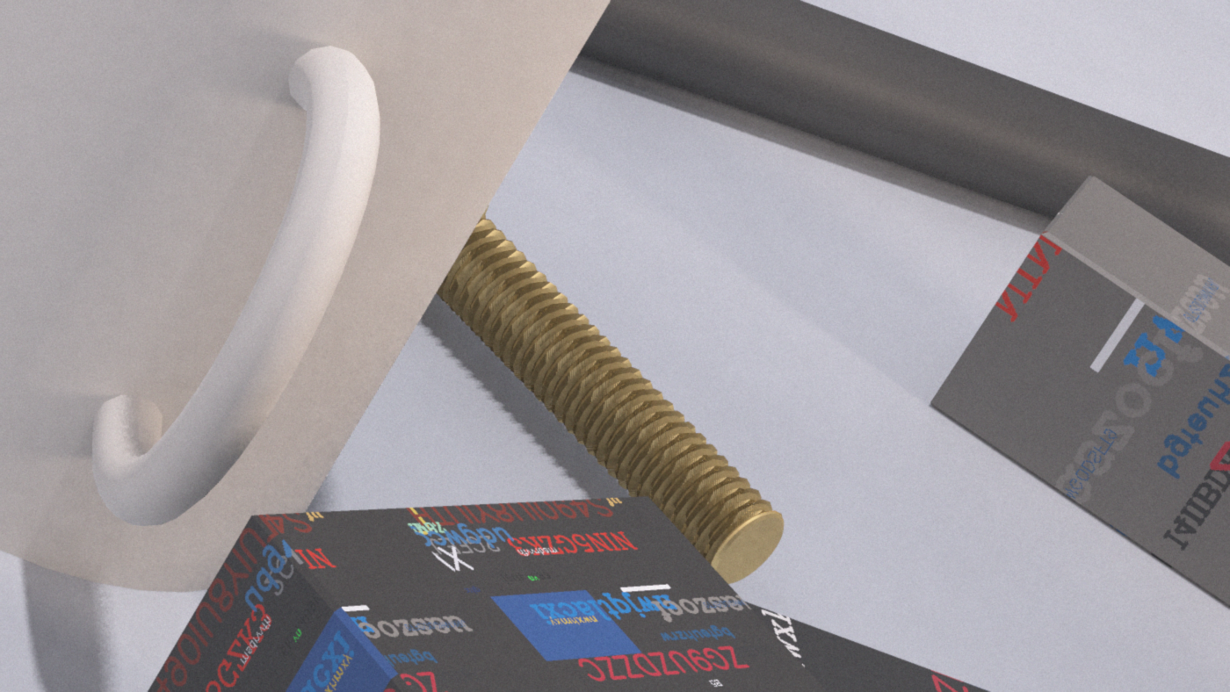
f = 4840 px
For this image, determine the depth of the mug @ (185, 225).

676 mm.

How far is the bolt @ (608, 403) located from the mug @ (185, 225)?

141 mm.

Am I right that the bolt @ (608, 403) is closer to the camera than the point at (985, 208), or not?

Yes.

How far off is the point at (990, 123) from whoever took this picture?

983 mm.

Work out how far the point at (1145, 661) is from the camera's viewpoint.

863 mm.

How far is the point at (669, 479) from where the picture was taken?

794 mm.

